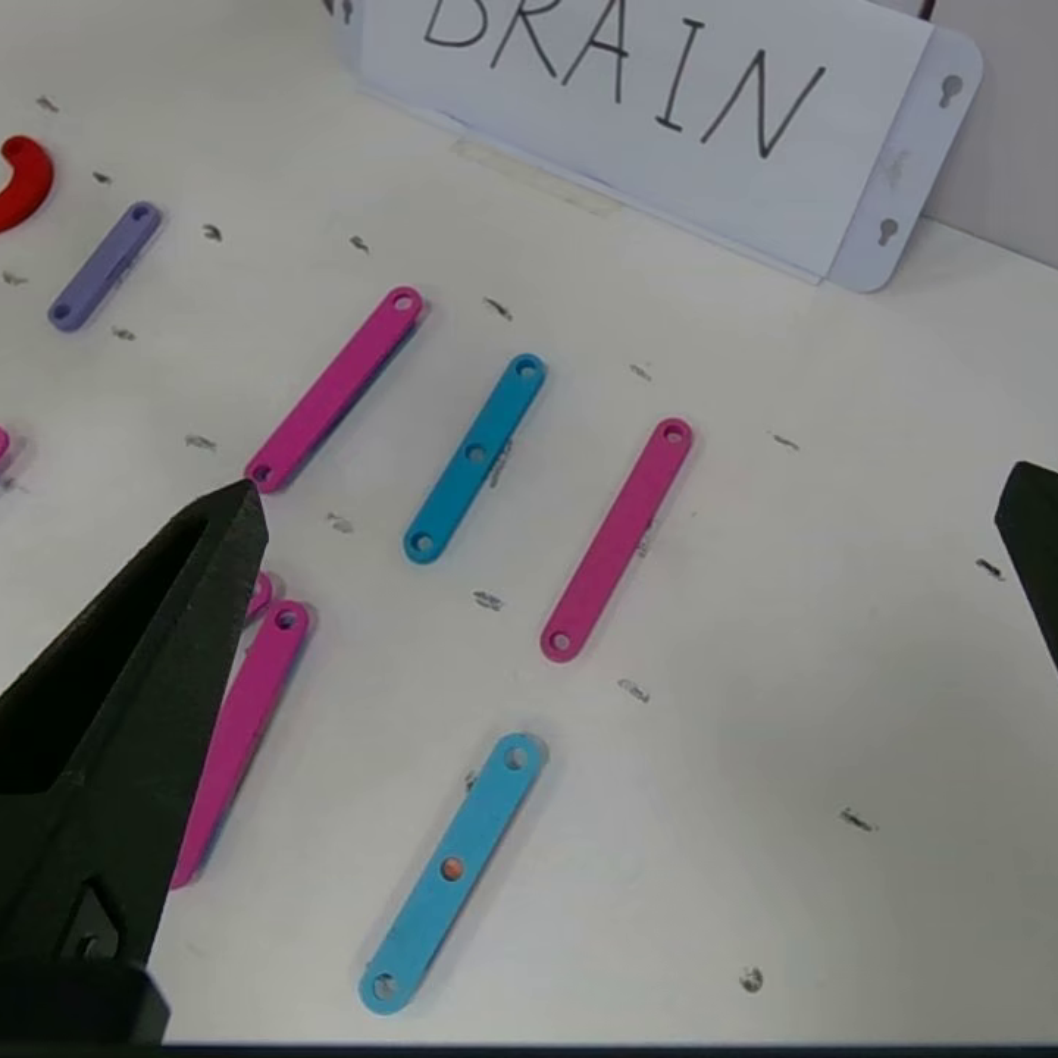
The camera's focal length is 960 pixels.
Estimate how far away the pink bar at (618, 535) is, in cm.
45.7
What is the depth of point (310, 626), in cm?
43.7
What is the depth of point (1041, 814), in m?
0.38
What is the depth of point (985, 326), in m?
0.47
